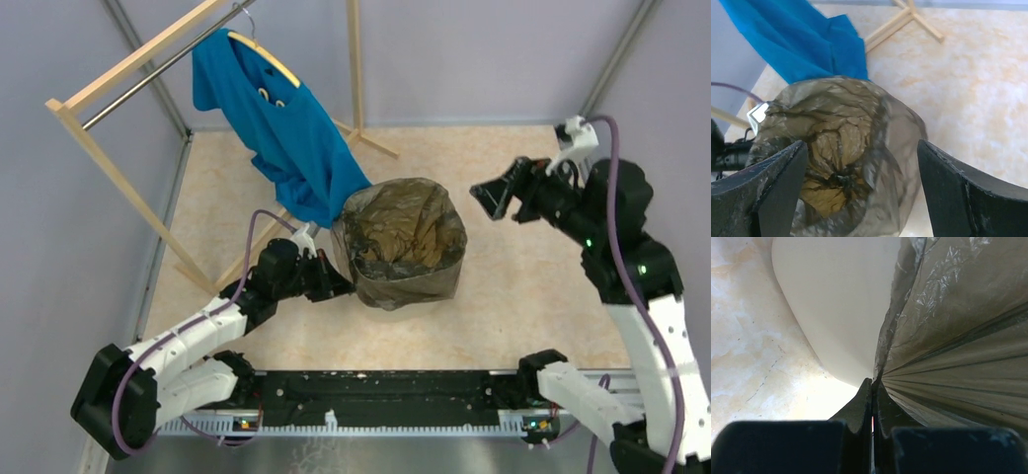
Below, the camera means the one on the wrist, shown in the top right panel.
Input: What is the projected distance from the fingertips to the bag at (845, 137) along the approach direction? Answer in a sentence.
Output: Ignoring sideways offset, the bag at (845, 137) is ahead of the fingertips along the tool axis by 77 mm.
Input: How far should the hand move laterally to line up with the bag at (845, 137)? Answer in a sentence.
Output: The sideways correction needed to align the end effector with the bag at (845, 137) is 24 mm to the left.
